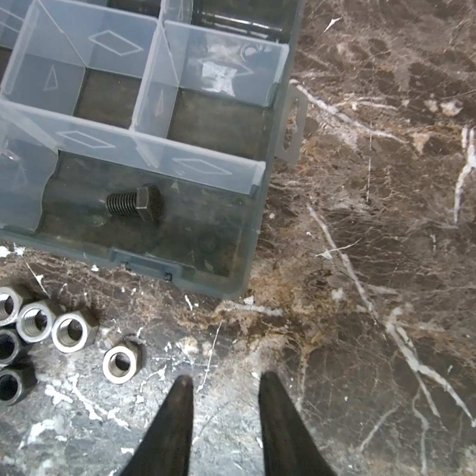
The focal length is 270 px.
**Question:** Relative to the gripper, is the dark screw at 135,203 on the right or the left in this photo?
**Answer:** left

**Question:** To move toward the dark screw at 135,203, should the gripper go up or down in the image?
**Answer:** up

